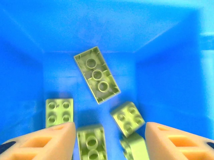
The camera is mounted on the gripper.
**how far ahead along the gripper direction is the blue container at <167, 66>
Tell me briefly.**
2.4 inches.

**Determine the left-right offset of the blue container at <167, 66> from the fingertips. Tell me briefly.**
For the blue container at <167, 66>: 2.3 inches right.

